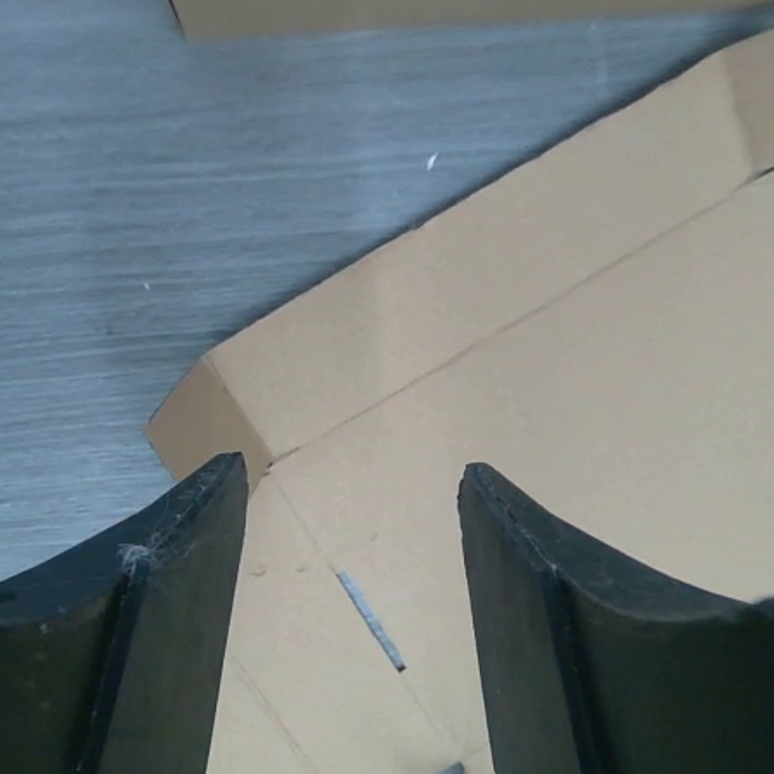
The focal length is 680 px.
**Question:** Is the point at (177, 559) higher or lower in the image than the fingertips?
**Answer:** Lower

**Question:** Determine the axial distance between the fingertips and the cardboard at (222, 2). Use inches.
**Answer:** Roughly 6.6in

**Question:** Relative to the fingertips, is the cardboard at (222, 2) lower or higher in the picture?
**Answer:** Higher

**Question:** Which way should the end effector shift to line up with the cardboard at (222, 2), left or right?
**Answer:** Left

